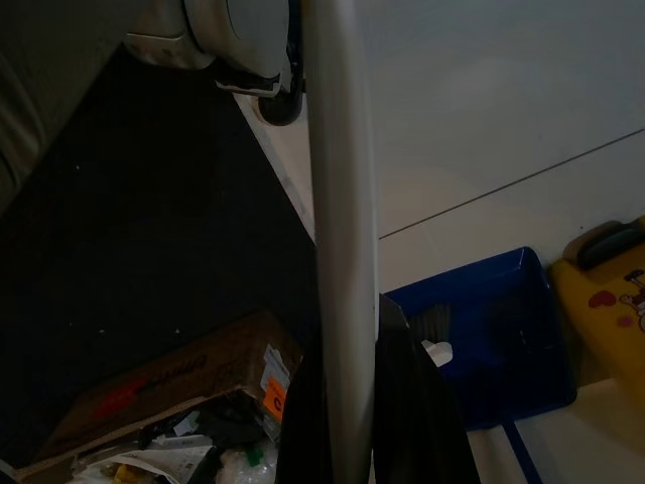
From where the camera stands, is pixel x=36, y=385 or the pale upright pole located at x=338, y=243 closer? the pale upright pole located at x=338, y=243
